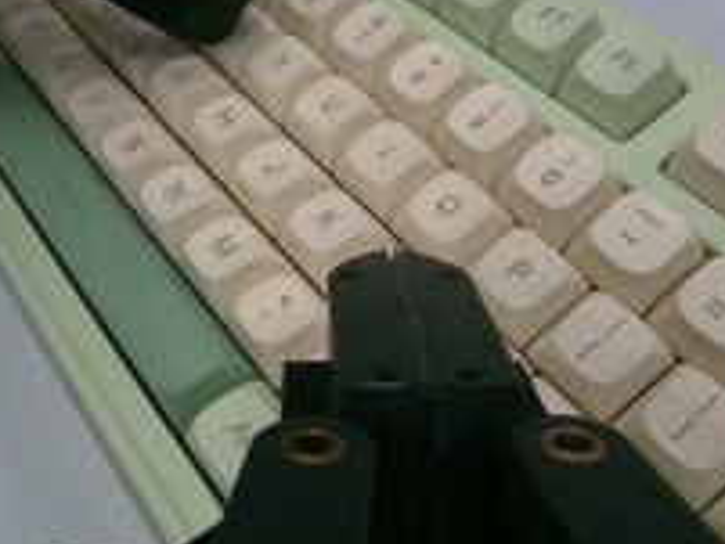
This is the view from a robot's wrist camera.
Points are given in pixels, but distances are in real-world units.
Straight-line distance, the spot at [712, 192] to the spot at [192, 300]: 99 mm.
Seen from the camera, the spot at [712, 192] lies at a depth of 145 mm.
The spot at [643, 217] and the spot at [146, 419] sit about 96 mm from each other.
